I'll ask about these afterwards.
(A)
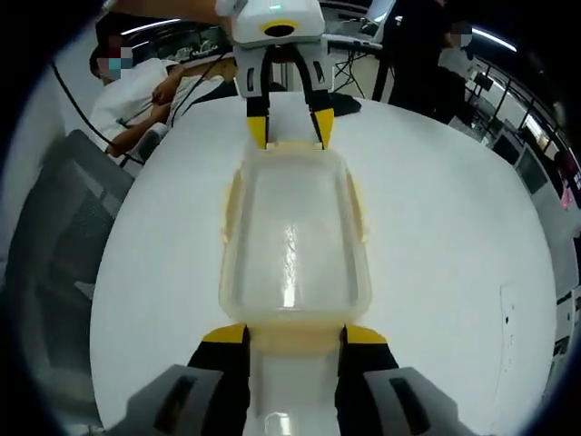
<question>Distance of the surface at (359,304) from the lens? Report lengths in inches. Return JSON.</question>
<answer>{"estimate_in": 5.9}</answer>
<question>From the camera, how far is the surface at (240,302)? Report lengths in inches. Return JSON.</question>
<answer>{"estimate_in": 5.5}</answer>
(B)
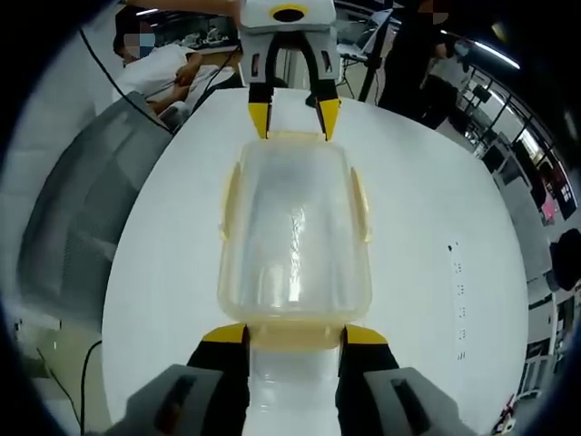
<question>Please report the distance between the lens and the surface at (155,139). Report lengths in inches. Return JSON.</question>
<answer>{"estimate_in": 12.4}</answer>
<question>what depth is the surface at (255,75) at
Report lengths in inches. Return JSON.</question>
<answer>{"estimate_in": 5.5}</answer>
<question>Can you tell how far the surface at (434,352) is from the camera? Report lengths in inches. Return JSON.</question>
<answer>{"estimate_in": 7.4}</answer>
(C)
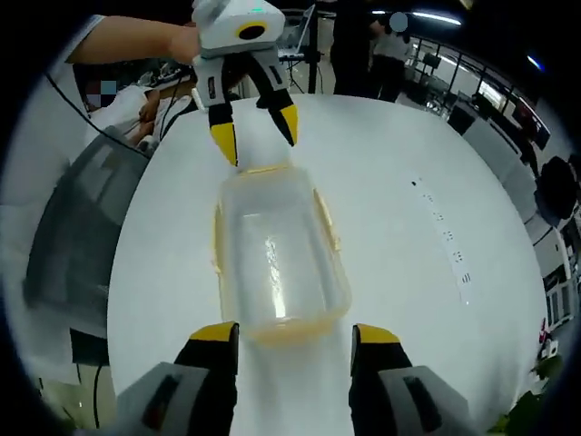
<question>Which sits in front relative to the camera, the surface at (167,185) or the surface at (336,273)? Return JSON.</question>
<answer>{"estimate": "surface at (336,273)"}</answer>
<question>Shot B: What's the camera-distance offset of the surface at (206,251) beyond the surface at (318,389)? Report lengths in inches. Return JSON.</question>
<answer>{"estimate_in": 2.6}</answer>
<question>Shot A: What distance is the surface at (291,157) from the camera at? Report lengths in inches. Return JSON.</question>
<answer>{"estimate_in": 8.3}</answer>
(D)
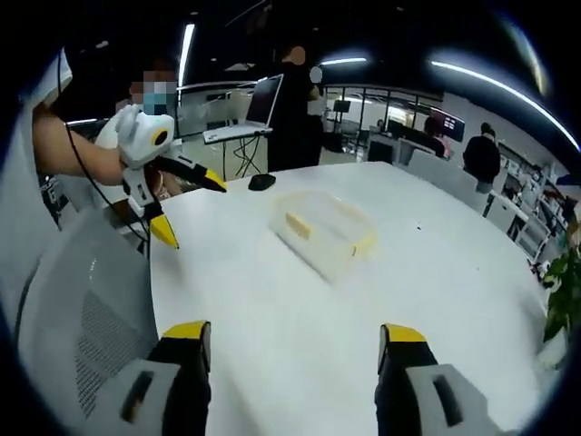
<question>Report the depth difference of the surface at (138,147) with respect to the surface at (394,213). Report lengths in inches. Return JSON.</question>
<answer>{"estimate_in": -12.2}</answer>
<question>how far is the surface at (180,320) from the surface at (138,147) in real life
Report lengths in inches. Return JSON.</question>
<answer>{"estimate_in": 9.3}</answer>
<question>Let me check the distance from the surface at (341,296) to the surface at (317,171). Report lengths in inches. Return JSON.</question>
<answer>{"estimate_in": 22.3}</answer>
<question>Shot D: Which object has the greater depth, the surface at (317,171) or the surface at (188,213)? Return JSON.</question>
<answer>{"estimate": "surface at (317,171)"}</answer>
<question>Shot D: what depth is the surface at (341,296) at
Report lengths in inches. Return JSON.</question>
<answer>{"estimate_in": 10.3}</answer>
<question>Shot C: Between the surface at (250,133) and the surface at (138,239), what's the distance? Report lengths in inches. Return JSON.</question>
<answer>{"estimate_in": 13.0}</answer>
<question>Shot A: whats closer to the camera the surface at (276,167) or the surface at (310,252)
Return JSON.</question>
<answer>{"estimate": "surface at (310,252)"}</answer>
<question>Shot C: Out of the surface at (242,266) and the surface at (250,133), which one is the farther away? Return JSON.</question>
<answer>{"estimate": "surface at (250,133)"}</answer>
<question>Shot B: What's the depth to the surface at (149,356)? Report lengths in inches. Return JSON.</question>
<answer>{"estimate_in": 6.3}</answer>
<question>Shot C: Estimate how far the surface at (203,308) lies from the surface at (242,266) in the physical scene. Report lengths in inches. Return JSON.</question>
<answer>{"estimate_in": 3.0}</answer>
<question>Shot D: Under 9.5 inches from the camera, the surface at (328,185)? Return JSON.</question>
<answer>{"estimate": false}</answer>
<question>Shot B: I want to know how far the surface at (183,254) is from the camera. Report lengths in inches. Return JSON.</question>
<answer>{"estimate_in": 9.0}</answer>
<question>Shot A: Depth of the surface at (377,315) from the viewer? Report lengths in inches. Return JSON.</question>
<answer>{"estimate_in": 5.7}</answer>
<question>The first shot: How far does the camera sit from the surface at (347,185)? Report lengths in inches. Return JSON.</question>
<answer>{"estimate_in": 7.8}</answer>
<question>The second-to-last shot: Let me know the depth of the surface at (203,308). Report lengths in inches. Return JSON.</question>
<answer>{"estimate_in": 8.1}</answer>
